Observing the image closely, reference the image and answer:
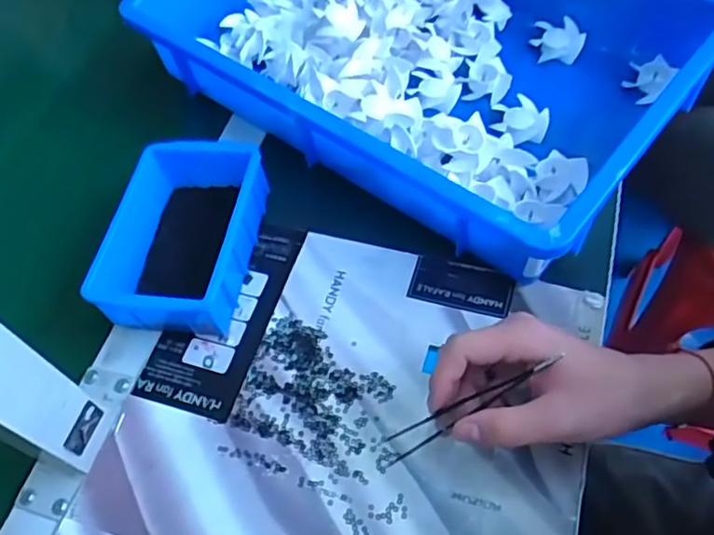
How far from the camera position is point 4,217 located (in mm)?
1226

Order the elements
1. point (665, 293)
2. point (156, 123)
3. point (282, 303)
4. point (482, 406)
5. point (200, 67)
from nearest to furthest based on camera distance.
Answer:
point (482, 406), point (282, 303), point (200, 67), point (665, 293), point (156, 123)

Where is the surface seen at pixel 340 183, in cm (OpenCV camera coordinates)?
(-1.3, -6.9, 51.6)

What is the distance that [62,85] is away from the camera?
1.06m

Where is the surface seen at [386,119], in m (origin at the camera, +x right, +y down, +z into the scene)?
(0.023, -0.113, 0.483)

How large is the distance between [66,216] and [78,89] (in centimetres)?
29.7

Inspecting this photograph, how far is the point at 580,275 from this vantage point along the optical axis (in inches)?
17.52

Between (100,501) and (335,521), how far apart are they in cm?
15.1

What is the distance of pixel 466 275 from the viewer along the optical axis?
464 millimetres

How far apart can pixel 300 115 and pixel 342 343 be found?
0.555ft

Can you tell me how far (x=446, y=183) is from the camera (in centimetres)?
41.6

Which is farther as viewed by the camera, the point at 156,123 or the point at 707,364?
the point at 156,123

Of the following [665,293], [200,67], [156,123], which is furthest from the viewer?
[156,123]

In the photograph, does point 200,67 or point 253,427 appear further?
point 200,67

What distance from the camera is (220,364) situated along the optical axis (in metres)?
0.45

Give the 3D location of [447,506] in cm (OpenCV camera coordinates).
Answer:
(5.5, 14.4, 37.9)

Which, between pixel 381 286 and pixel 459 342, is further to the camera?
pixel 381 286

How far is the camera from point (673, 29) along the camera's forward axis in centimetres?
52.6

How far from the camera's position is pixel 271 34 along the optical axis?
0.57 meters

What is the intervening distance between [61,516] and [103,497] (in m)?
0.03

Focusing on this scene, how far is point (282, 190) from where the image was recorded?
51.8cm

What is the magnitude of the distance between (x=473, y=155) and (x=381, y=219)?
0.279 feet

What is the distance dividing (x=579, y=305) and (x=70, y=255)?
46.25 inches
